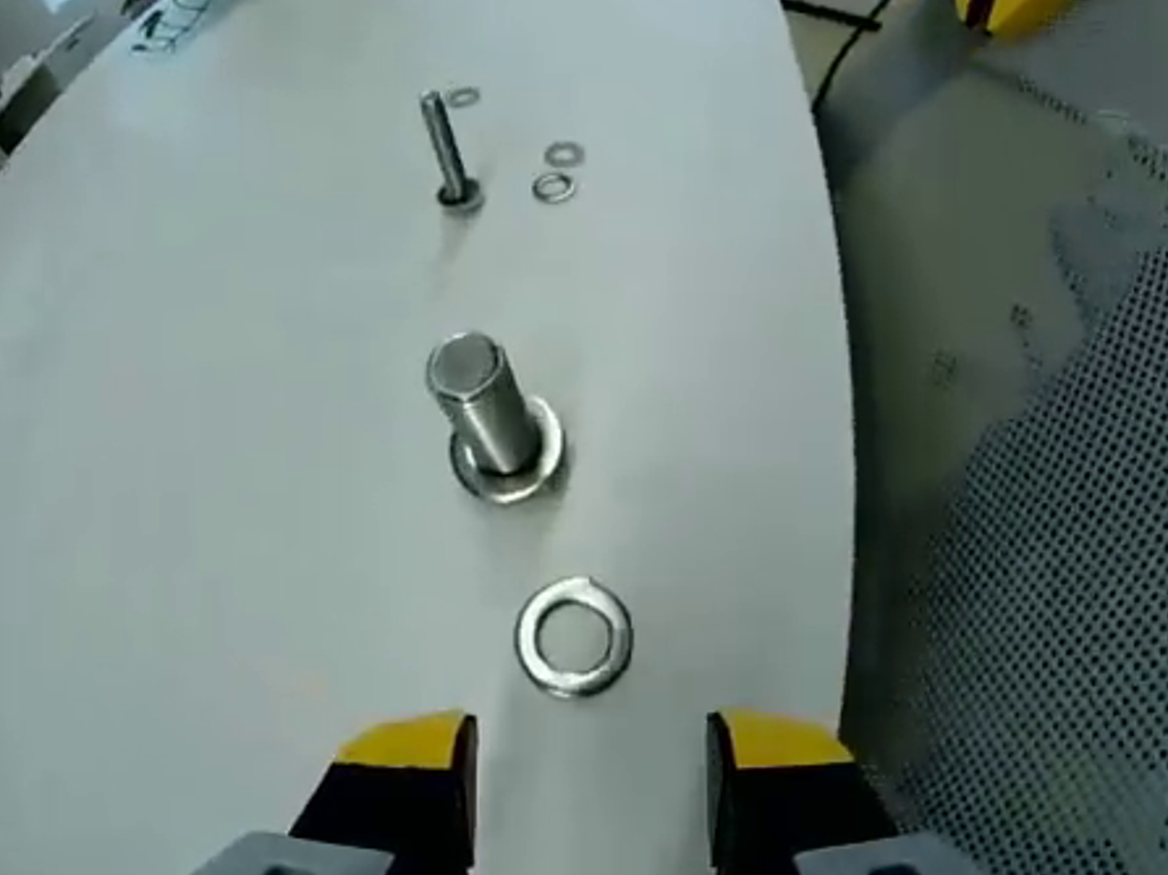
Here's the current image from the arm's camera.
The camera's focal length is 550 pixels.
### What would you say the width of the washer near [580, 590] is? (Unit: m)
0.037 metres

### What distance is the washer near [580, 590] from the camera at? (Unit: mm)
170 millimetres

